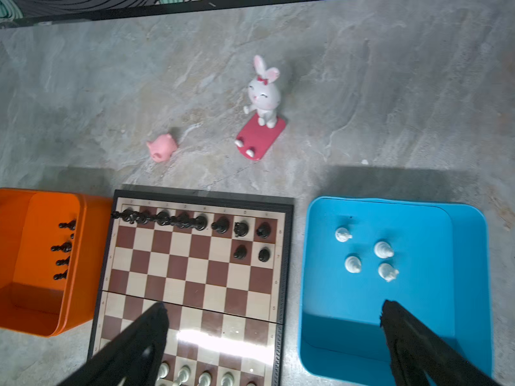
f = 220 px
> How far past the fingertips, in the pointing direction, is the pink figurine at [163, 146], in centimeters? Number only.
26.6
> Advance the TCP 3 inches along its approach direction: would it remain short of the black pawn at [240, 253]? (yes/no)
Yes.
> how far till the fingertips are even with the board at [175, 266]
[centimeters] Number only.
17.4
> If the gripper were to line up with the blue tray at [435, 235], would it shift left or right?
right
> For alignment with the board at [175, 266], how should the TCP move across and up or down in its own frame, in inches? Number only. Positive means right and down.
(-5.4, 5.7)
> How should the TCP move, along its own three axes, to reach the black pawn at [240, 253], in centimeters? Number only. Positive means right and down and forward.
(-4.1, 11.2, 16.0)
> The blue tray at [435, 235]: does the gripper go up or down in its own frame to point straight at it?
down
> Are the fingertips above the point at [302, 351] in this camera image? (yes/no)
Yes.
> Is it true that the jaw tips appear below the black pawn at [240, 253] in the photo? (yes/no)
Yes.
